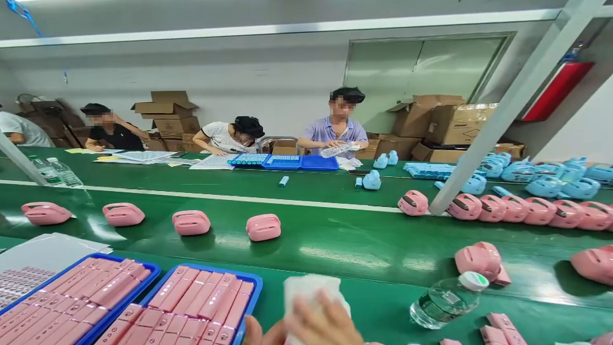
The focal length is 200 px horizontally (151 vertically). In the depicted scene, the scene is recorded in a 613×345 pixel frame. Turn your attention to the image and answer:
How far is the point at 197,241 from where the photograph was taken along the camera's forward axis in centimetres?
64.9

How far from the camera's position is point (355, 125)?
1.663 m

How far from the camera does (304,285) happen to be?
204 mm

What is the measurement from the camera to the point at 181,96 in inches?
113.44

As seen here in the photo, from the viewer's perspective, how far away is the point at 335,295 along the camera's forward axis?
0.209 metres

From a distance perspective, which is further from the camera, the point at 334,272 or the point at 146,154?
the point at 146,154

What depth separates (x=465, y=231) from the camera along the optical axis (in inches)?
33.08

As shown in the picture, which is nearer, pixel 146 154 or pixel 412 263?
pixel 412 263

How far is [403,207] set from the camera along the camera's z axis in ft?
2.921

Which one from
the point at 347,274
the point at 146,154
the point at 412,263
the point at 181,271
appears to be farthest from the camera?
the point at 146,154

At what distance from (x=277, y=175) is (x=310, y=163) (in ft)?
1.060

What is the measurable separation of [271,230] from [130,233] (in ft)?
1.927

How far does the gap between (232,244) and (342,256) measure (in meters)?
0.373

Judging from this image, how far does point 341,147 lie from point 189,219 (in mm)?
993

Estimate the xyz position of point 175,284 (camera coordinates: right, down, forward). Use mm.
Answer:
(-321, 364, 420)

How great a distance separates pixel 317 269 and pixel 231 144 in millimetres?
1436

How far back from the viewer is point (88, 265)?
470 millimetres

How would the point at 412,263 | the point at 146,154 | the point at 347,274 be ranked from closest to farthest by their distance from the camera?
the point at 347,274, the point at 412,263, the point at 146,154

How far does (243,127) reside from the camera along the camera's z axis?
152.1 cm

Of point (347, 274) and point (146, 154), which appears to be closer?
point (347, 274)

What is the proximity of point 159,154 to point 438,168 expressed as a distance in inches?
77.07

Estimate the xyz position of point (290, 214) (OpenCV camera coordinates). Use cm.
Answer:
(-6.7, 22.4, 79.0)

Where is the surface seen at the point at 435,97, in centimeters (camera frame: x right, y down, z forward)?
(165.8, -127.8, 299.3)
